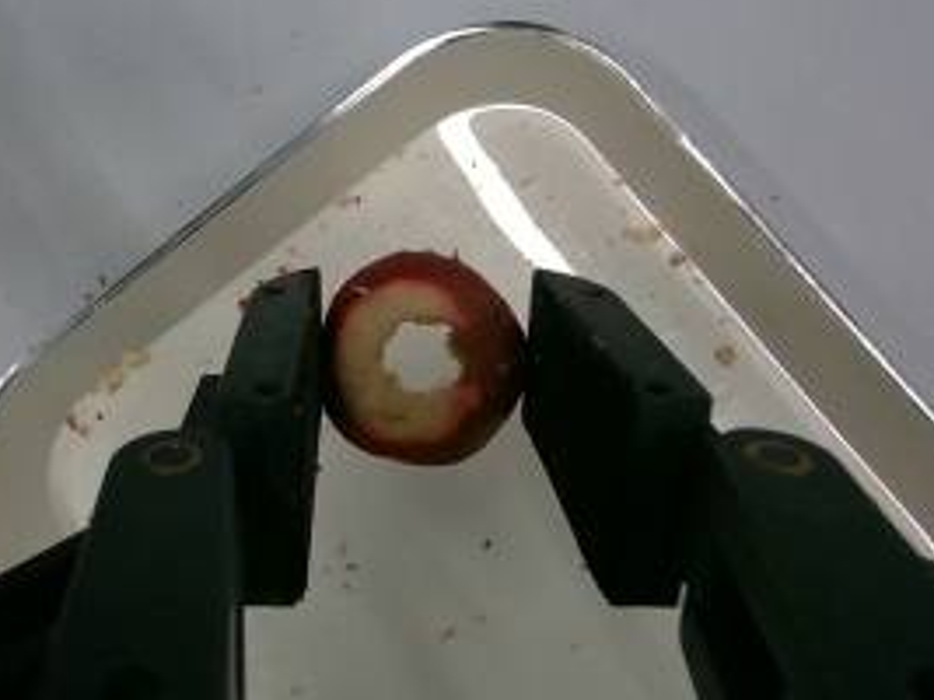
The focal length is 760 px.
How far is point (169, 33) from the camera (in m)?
0.17
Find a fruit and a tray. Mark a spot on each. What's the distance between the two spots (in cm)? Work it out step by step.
Fruit: at (418, 428), depth ≈ 8.5 cm
Tray: at (501, 155), depth ≈ 15.1 cm
Offset in the image plane ≈ 4.7 cm
Depth offset = 15.1 - 8.5 = 6.6 cm
Total distance = √(offset in the image plane² + depth offset²) = √(4.7² + 6.6²) = 8.1 cm
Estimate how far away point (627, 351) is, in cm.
7.5
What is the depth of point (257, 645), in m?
0.15
